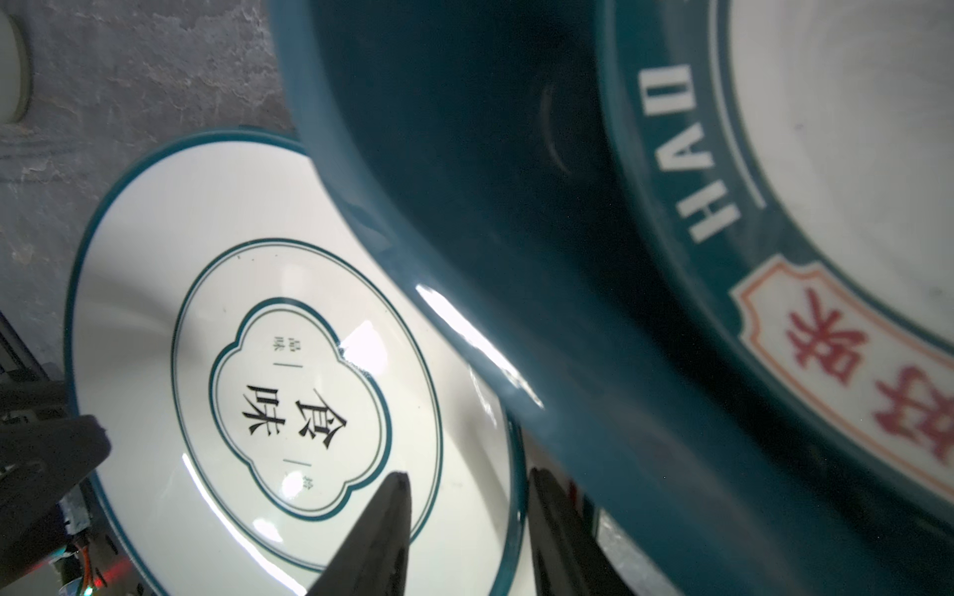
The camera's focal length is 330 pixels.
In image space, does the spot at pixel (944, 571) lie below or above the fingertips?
Below
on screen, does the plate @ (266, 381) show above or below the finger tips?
Above
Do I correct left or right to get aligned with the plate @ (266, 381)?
Left
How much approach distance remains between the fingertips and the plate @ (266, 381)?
4.7 centimeters
